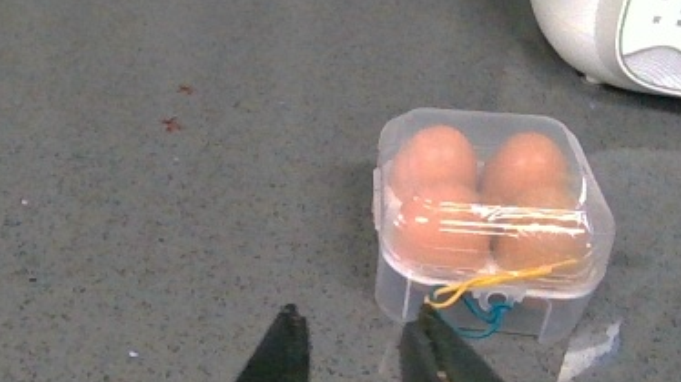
the egg at pixel (436, 157) width (real): 4.2 centimeters
line length the box at pixel (492, 211) to the egg at pixel (436, 157): 4.3 centimeters
the egg at pixel (436, 157) depth value: 34.6 centimeters
